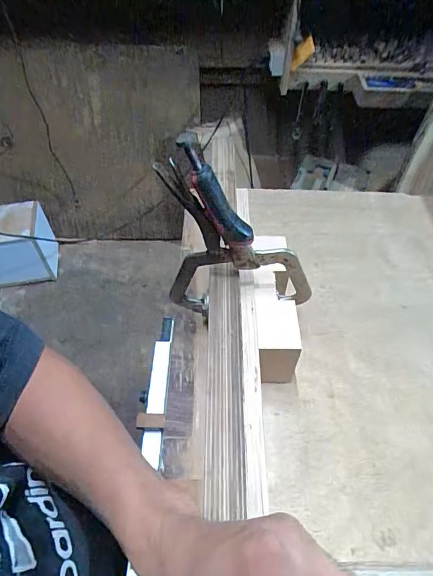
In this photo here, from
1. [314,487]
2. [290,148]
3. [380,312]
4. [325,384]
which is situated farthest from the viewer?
[290,148]

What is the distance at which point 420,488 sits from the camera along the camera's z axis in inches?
16.68

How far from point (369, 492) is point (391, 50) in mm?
1432

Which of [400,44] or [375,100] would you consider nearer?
[400,44]

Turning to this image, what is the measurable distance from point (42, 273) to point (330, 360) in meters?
1.486

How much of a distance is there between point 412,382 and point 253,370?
0.229m

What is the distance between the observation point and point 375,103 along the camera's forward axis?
57.46 inches

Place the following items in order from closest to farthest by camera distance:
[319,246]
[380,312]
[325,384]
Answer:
1. [325,384]
2. [380,312]
3. [319,246]

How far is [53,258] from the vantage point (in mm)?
1631

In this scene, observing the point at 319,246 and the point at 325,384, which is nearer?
the point at 325,384

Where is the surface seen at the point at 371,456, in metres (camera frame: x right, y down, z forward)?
(0.173, 0.188, 0.441)

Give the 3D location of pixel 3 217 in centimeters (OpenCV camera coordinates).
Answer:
(-91.0, -30.1, 169.0)

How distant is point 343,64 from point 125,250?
3.664 feet

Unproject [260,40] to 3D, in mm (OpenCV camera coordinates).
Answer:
(144, -803, 1283)

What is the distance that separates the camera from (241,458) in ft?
1.119

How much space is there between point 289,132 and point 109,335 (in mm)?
1109

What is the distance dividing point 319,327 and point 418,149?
123.4cm

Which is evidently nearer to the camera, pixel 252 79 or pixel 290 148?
pixel 252 79

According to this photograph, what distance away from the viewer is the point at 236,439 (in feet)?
1.144

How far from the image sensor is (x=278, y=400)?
1.585ft

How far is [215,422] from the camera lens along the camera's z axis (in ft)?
1.176

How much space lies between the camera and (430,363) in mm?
511

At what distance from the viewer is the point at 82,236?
192.5 centimetres
